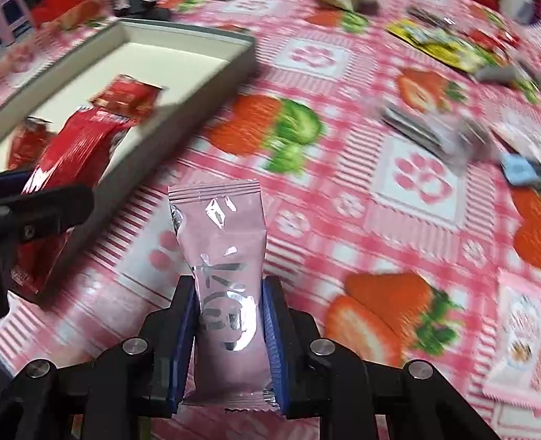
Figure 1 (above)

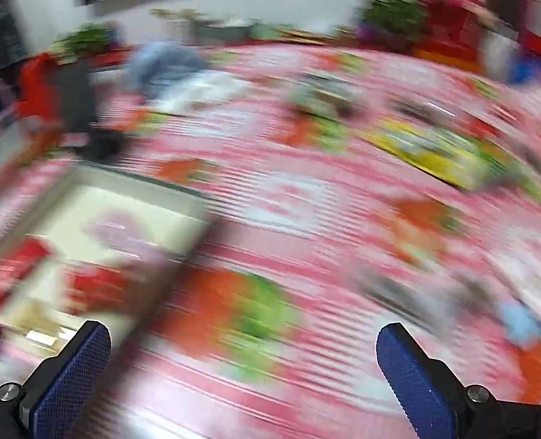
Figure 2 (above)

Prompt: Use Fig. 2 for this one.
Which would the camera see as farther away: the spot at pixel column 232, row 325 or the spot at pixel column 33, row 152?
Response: The spot at pixel column 33, row 152 lies farther out.

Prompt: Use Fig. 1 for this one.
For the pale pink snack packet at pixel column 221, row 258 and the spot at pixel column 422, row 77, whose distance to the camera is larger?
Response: The spot at pixel column 422, row 77 is further away.

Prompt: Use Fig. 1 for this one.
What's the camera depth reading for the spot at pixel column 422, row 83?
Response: 11.3 in or so.

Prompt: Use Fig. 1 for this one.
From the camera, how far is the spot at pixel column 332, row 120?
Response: I'd say 9.9 in.

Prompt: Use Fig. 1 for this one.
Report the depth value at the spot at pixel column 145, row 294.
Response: 6.9 in or so.

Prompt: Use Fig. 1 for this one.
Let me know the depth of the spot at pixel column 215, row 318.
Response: Roughly 4.2 in from the viewpoint.

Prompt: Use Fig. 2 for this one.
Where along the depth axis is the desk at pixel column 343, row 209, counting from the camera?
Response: Roughly 11.1 in from the viewpoint.

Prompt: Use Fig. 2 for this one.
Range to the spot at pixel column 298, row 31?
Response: About 52.4 in.

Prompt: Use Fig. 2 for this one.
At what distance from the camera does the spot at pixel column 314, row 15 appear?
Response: Maybe 54.3 in.

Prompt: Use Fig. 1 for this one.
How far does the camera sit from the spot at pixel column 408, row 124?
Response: I'd estimate 9.2 in.

